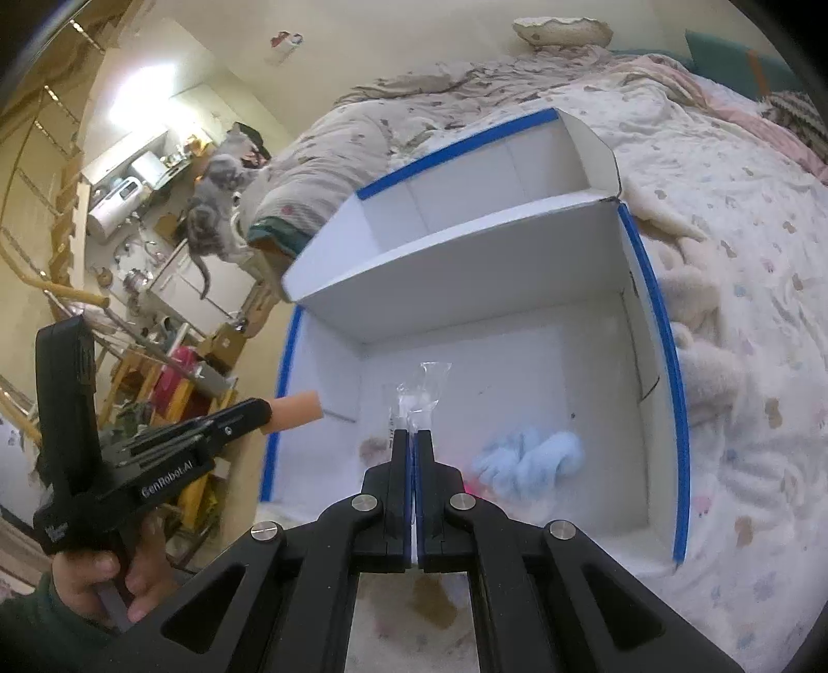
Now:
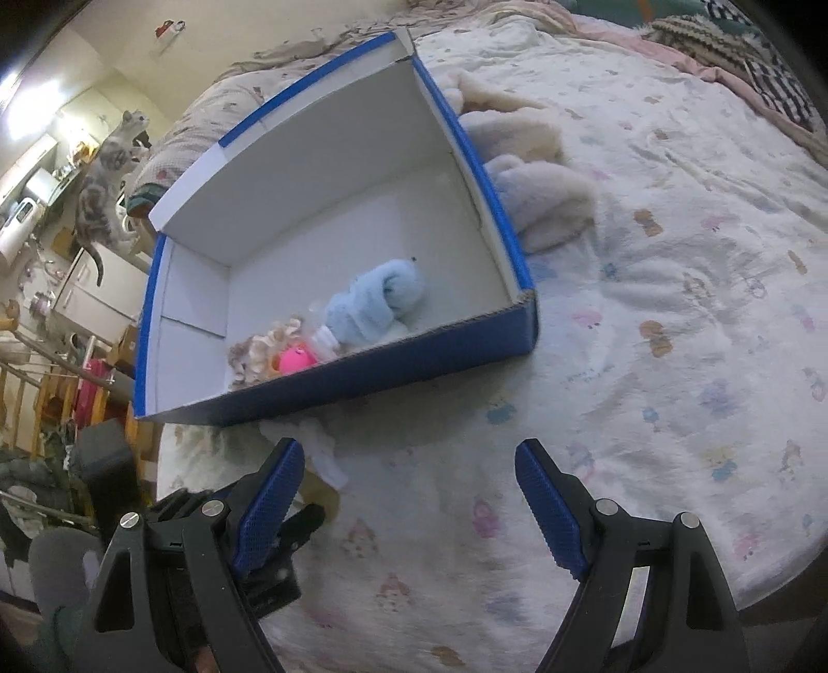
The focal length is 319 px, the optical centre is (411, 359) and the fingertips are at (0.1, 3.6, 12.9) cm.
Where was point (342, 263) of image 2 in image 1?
[499, 396]
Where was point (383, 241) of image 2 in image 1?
[541, 385]
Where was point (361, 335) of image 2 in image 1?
[519, 498]
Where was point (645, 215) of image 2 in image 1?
[773, 404]
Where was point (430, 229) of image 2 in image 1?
[592, 386]
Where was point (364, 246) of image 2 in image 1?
[524, 384]
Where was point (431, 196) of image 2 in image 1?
[596, 346]
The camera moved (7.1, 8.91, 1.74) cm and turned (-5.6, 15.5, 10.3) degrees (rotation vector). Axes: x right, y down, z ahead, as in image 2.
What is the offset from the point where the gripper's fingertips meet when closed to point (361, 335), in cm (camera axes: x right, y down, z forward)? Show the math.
Same point in image 1: (519, 498)
Lens distortion: too large to triangulate
Depth by eye ≈ 22.0 cm
Right of the camera = (x - centre x) · depth / focal length = (361 - 411) · 22.0 / 319 = -3.4 cm
Down from the camera = (y - centre y) · depth / focal length = (335 - 359) · 22.0 / 319 = -1.7 cm
From the fingertips = (right, down, depth) - fingertips = (-3.4, -1.7, 22.0) - (0.1, 3.6, 12.9) = (-3.5, -5.3, 9.1) cm
If I closed now, would that point be between the fingertips? no
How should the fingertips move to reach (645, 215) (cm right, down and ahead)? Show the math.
Same point in image 1: (773, 404)
Lens distortion: too large to triangulate
Depth by eye ≈ 19.6 cm
Right of the camera ≈ 19.9 cm
Down from the camera ≈ -12.3 cm
From the fingertips = (right, down, depth) - fingertips = (19.9, -12.3, 19.6) - (0.1, 3.6, 12.9) = (19.8, -15.9, 6.7) cm
If I closed now, would that point be between the fingertips? no
